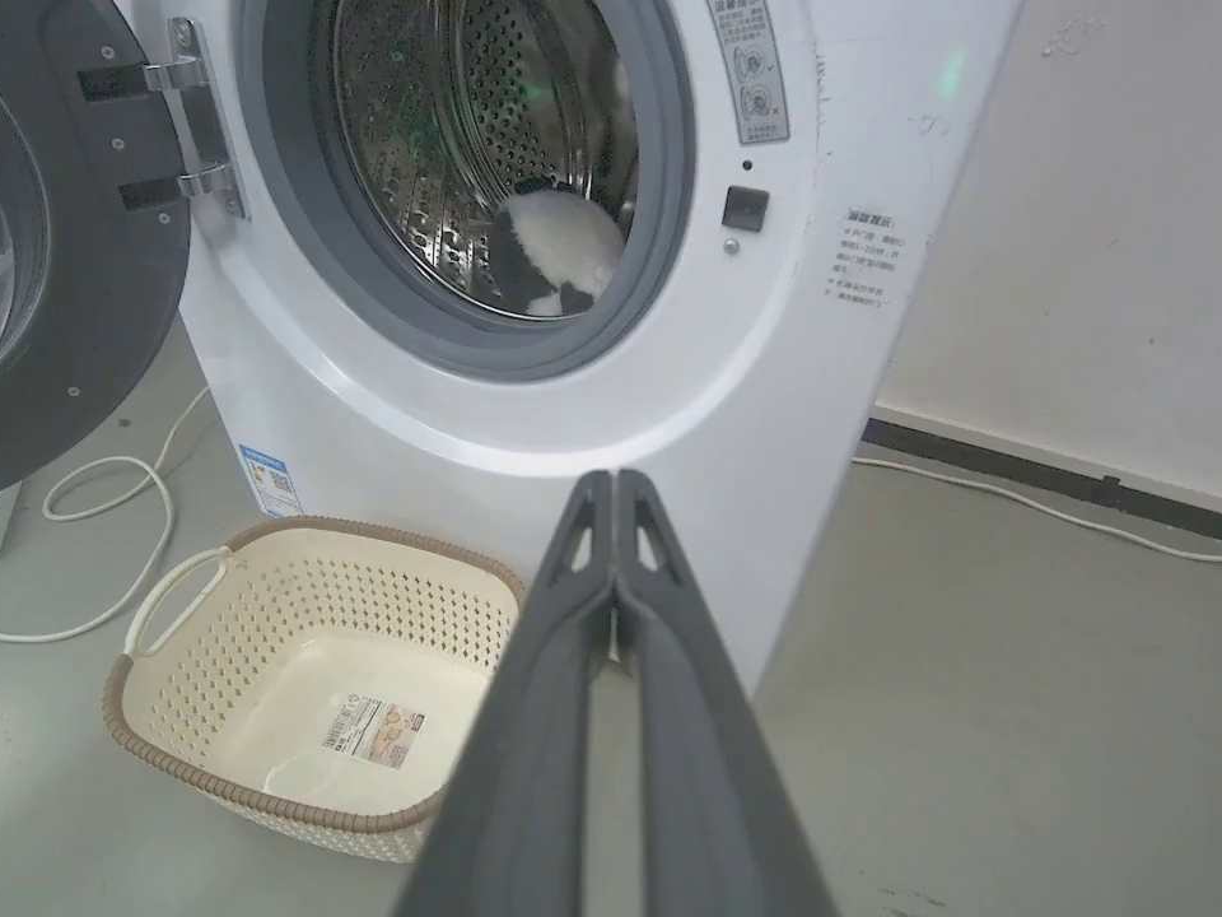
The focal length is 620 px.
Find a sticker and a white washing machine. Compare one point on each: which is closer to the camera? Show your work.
Sticker: at (373, 734), depth ~ 58.2 cm
White washing machine: at (22, 135), depth ~ 37.7 cm
Comparison: 37.7 < 58.2
Answer: white washing machine
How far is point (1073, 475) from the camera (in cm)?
85.0
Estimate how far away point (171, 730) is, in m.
0.504
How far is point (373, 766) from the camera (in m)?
0.559
